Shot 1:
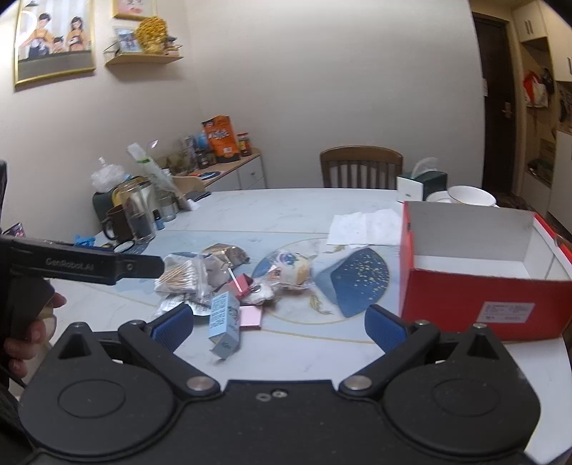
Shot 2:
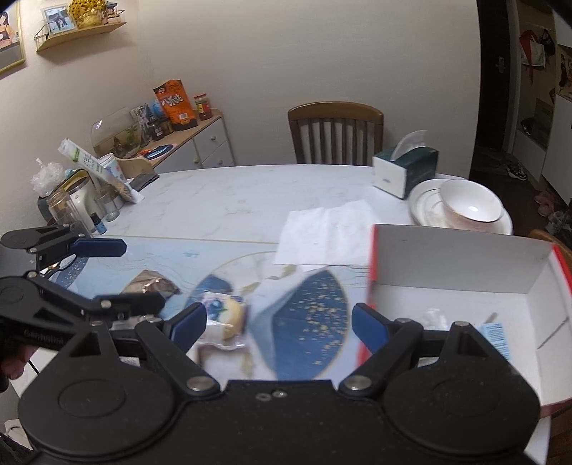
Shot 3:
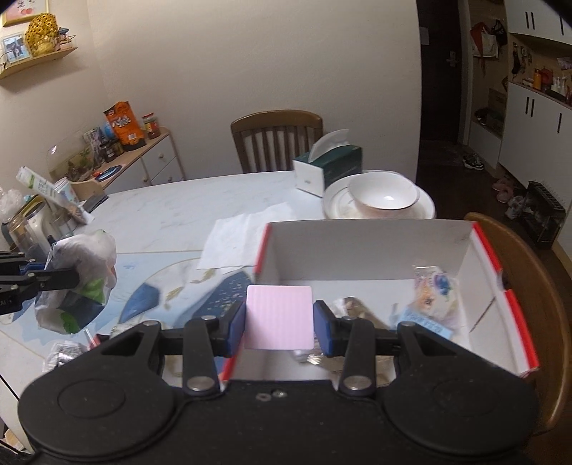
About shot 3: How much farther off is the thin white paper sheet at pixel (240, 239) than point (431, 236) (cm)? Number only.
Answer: 18.4
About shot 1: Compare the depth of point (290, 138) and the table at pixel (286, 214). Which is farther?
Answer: point (290, 138)
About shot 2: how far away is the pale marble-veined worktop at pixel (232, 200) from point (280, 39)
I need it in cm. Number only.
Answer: 89.6
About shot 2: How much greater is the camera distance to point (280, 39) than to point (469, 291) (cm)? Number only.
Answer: 62.4
